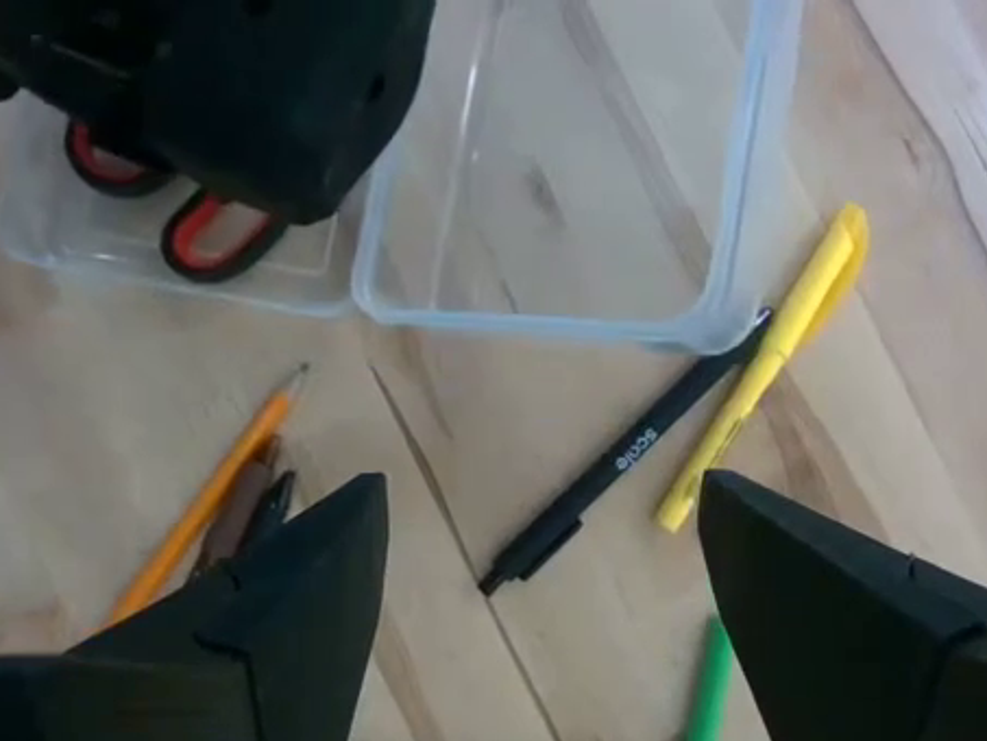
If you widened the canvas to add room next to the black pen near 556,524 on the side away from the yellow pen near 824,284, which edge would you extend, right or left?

left

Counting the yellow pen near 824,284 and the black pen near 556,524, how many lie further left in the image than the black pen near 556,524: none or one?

none

